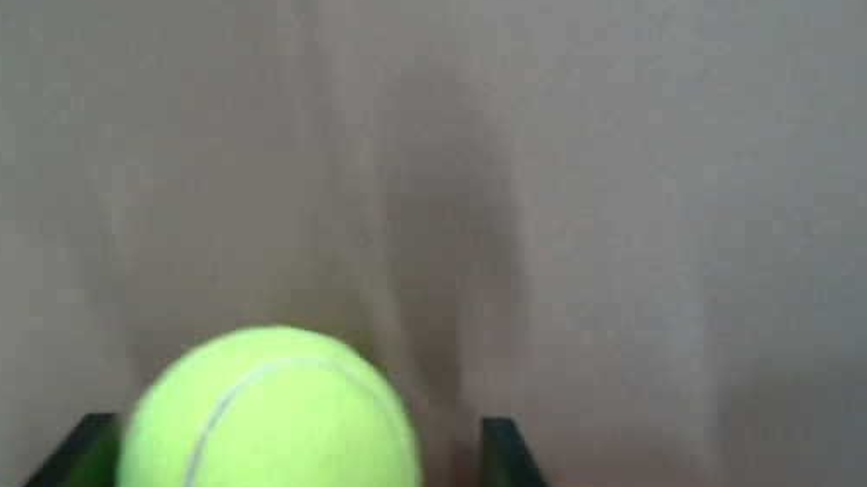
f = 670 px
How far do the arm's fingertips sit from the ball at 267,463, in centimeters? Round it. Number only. 4
